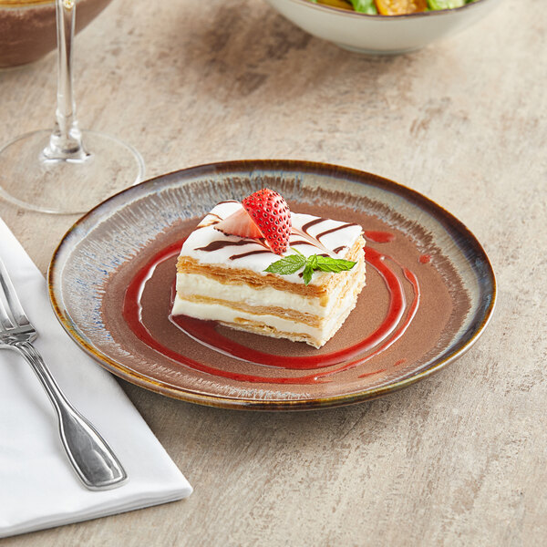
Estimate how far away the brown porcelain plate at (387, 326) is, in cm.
99.4
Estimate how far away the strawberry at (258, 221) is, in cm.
97.8
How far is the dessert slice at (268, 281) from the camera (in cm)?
98.4
